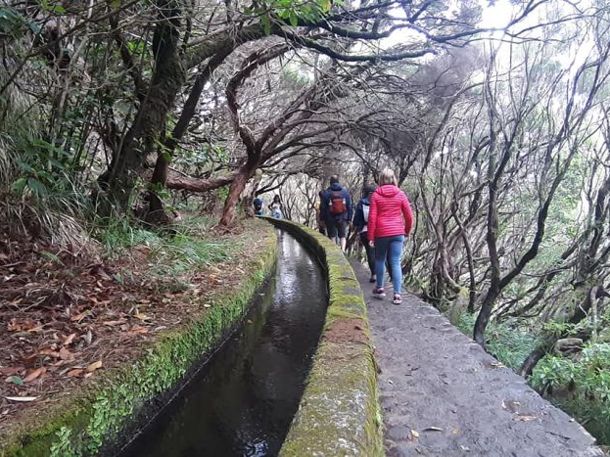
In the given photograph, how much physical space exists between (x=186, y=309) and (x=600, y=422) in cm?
506

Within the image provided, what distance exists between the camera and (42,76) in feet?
13.7

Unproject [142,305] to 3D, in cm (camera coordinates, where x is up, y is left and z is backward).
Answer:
(-72, 152, -349)

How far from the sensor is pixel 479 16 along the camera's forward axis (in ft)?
19.0

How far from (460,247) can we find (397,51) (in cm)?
737

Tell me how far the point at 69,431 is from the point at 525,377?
6.40 m

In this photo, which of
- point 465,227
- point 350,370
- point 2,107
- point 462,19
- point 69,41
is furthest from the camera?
point 465,227

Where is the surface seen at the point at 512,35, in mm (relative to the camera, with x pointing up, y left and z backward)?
(2060, -2181, -4464)

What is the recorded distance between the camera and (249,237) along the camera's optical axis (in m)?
8.90

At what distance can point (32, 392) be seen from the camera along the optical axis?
2064mm

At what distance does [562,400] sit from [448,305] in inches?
132

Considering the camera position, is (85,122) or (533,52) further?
(533,52)

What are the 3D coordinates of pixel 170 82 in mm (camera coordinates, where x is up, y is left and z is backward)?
(1846, 1713, -4798)

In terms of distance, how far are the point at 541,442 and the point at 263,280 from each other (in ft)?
14.8

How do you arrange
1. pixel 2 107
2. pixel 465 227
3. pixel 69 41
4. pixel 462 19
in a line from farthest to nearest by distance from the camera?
1. pixel 465 227
2. pixel 462 19
3. pixel 69 41
4. pixel 2 107

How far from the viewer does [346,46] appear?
680 cm

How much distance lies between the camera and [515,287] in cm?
1028

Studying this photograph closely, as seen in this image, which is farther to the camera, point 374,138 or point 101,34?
point 374,138

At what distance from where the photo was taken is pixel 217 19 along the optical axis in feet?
19.7

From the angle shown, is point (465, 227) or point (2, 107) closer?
point (2, 107)

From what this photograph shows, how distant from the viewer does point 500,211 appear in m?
11.0

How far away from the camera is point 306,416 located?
2036 mm

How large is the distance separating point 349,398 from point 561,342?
17.4ft
